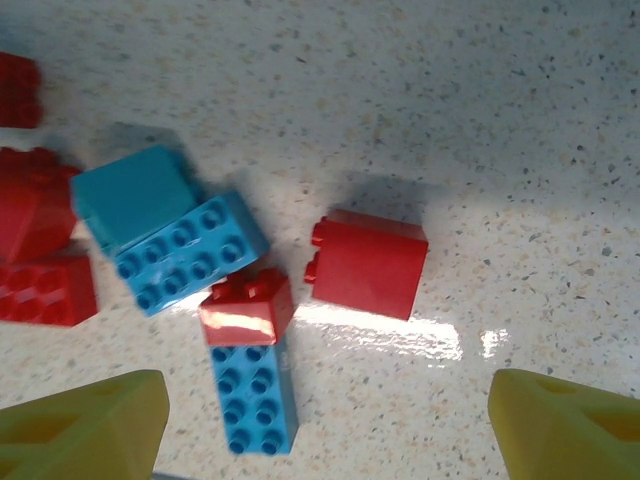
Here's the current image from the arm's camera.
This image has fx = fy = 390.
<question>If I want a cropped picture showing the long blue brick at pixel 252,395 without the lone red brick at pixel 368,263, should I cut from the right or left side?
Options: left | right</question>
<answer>right</answer>
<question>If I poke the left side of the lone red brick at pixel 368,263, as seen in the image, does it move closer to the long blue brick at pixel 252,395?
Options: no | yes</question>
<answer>no</answer>
